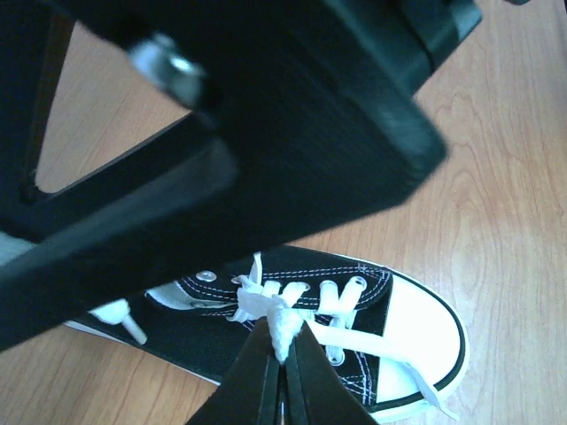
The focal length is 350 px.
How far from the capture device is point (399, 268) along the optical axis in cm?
24.2

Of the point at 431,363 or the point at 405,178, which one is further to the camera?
the point at 431,363

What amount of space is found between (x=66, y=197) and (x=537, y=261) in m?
0.31

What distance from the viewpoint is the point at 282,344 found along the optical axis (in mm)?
74

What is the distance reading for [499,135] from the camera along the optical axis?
315mm

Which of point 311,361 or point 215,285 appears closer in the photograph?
point 311,361

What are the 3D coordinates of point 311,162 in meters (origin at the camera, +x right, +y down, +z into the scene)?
(0.003, -0.005, 0.033)

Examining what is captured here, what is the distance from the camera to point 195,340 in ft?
0.56

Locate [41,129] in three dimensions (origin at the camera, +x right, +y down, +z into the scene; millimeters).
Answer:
(-56, -20, 80)

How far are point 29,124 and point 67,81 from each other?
232 mm

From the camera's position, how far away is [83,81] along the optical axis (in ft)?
0.87

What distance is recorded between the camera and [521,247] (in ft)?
0.87

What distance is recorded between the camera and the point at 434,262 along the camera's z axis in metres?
0.25

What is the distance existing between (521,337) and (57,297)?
0.921 ft

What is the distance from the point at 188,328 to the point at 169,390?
0.04 metres

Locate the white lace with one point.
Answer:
[282,323]

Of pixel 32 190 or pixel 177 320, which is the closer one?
pixel 32 190

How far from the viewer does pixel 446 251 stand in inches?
9.98
